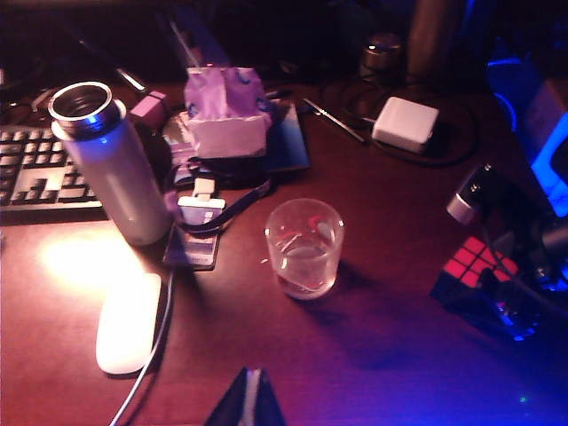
Range to the white charger box at (406, 122)? I need it in m.

Around 0.592 m

am i right that the cup at (303, 248) is further from camera than the surface at (362, 148)
Return a boolean.

False

how far between the white charger box at (406, 122) and the cup at (303, 248)
I need it in m.

Around 0.258 m

Assess if the surface at (205, 362) is at a larger distance from the camera than the surface at (236, 51). Return a boolean.

False

How far do you reckon the surface at (15, 250) is from the surface at (205, 362)? I need it in m.

Around 0.295 m

In this picture, how far from the camera is the surface at (280, 151)? I need it in m.

Around 0.594 m

Compute the depth of the surface at (464, 205) in camera coordinates. I need it in m.

Around 0.378 m

